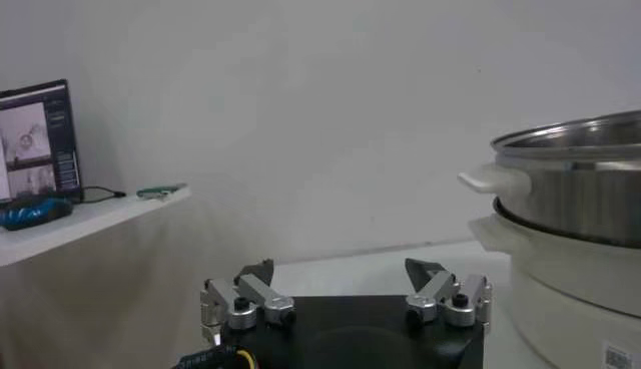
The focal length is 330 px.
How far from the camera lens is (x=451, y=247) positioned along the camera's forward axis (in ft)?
2.12

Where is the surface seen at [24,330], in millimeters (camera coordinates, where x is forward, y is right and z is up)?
(854, -783, -372)

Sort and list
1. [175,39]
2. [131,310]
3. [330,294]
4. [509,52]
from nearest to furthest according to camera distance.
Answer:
1. [330,294]
2. [509,52]
3. [175,39]
4. [131,310]

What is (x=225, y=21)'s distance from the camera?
2.160 ft

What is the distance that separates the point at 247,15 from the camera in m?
0.65

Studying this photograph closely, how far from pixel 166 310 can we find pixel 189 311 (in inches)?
2.35

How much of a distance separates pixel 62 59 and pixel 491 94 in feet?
2.97

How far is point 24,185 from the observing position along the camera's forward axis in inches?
26.87

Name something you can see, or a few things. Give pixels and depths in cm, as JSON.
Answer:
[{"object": "laptop", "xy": [35, 141], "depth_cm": 67.6}]

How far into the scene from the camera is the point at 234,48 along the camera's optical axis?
2.183 feet

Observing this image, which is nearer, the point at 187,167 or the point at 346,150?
the point at 346,150

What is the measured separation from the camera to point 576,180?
0.25m

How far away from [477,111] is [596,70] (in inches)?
8.23

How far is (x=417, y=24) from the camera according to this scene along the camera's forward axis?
612 millimetres

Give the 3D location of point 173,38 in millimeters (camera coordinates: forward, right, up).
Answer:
(678, -312, 309)

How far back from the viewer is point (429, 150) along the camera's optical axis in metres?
0.65

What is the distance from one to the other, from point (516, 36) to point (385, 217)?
16.25 inches

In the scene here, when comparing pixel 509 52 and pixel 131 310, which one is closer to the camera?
pixel 509 52
